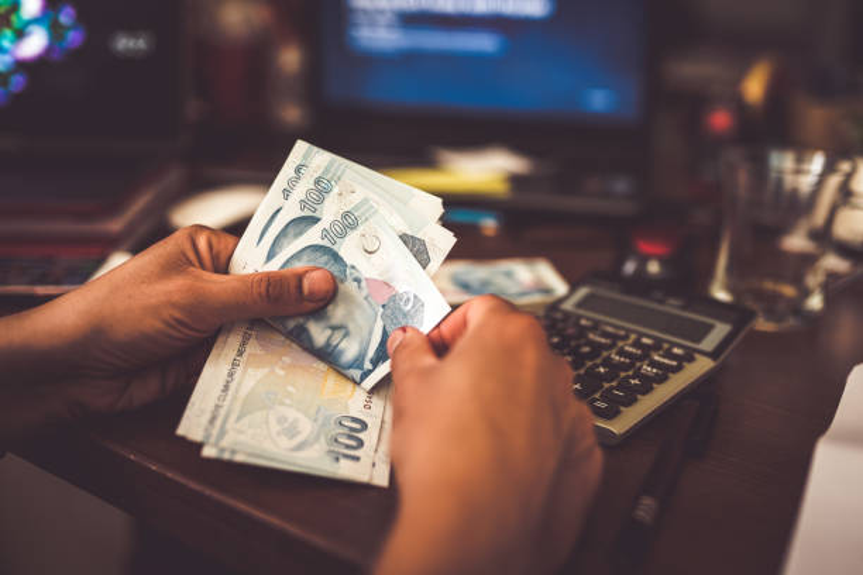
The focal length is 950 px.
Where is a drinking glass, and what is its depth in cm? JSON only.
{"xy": [776, 231], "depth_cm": 76.1}
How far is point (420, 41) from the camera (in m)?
0.960
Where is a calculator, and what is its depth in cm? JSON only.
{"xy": [638, 348], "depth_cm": 58.2}
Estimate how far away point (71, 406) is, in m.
0.535
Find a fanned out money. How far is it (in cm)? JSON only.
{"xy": [330, 344], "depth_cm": 54.8}
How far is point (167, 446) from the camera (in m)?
0.512
